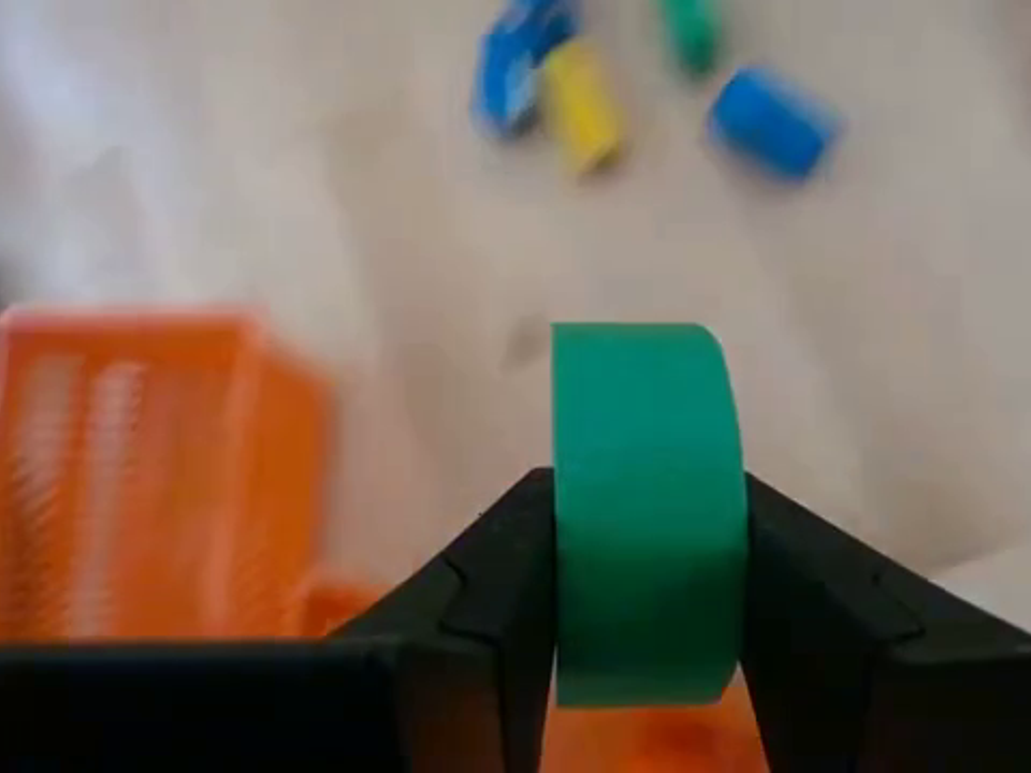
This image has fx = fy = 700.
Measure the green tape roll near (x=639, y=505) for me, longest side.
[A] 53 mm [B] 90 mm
A
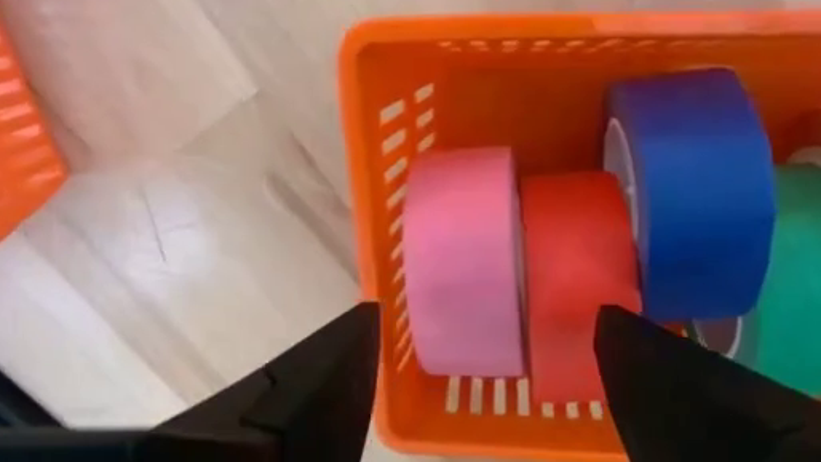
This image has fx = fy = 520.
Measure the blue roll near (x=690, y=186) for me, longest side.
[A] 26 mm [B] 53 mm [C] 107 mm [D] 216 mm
B
